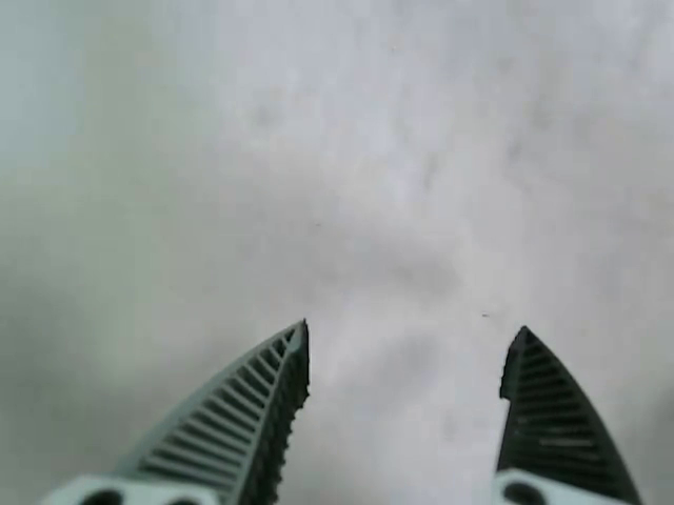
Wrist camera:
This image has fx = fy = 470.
**Now determine: the spot at pixel <390, 362> or the spot at pixel <582, 476>, which is farther from the camera?**
The spot at pixel <390, 362> is deeper.

**camera to the spot at pixel <139, 300> distance pls
No need to be exact.**
I'd estimate 6 inches.

**Which is the closer of the two, the spot at pixel <72, 398> or the spot at pixel <562, 198>?**
The spot at pixel <562, 198> is closest.

**How far back from the lens is the spot at pixel <415, 424>? No need to be exact.**
The depth is 6 inches.

